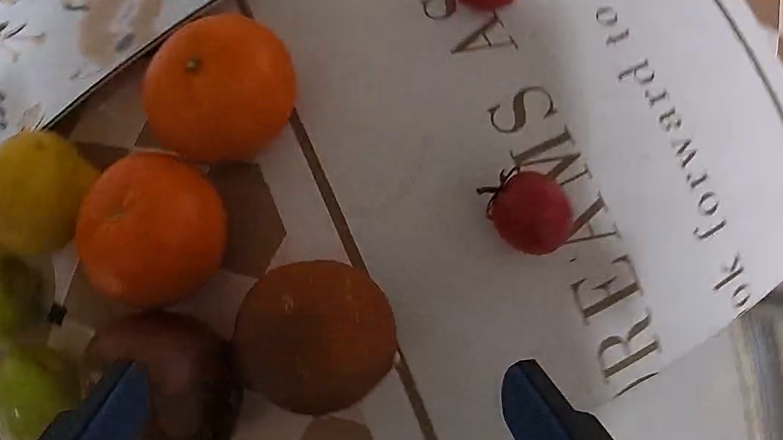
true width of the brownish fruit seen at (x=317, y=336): 5.4 cm
